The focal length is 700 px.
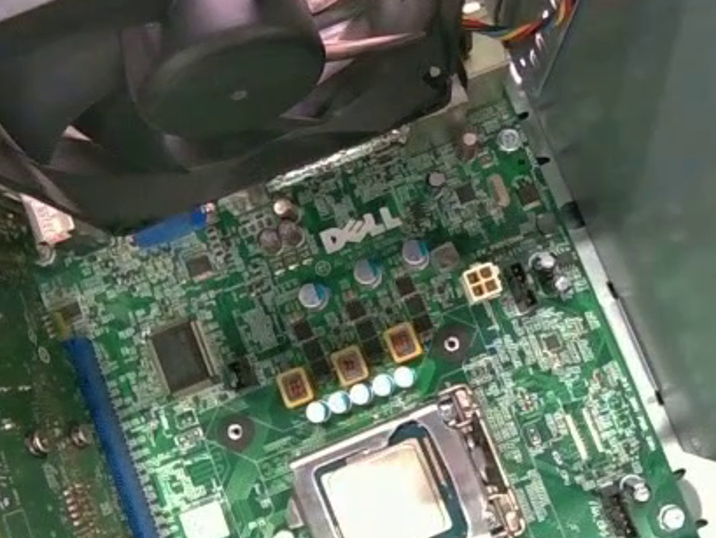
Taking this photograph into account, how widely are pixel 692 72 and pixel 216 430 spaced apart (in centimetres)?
16.9

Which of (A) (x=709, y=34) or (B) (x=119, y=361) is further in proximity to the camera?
(B) (x=119, y=361)

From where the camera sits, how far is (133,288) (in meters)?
0.233

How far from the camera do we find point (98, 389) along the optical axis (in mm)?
225

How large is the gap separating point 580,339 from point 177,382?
131 millimetres

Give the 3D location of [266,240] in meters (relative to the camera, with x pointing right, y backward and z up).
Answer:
(-0.028, -0.222, 0.009)

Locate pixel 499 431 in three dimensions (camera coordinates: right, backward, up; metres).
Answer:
(0.045, -0.217, -0.052)

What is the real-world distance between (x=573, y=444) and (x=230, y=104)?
14.9 centimetres

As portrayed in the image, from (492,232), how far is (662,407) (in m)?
0.082

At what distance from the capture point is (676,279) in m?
0.179

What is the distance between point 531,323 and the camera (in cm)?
22.2

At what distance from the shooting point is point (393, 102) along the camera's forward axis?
0.174 meters

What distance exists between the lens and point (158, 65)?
124 millimetres

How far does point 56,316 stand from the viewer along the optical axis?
0.224m

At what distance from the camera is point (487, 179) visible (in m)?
0.231

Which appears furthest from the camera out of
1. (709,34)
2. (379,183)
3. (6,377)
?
(379,183)

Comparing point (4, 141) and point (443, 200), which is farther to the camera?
point (443, 200)

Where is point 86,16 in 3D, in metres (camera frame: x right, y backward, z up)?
(-0.042, -0.113, 0.039)

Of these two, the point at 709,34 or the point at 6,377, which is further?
the point at 6,377

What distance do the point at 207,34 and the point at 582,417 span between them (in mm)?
161

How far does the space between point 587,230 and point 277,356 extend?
11.2 centimetres

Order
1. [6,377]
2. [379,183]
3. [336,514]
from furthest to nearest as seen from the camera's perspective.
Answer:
[379,183]
[336,514]
[6,377]

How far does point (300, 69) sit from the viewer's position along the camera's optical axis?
13.7 centimetres
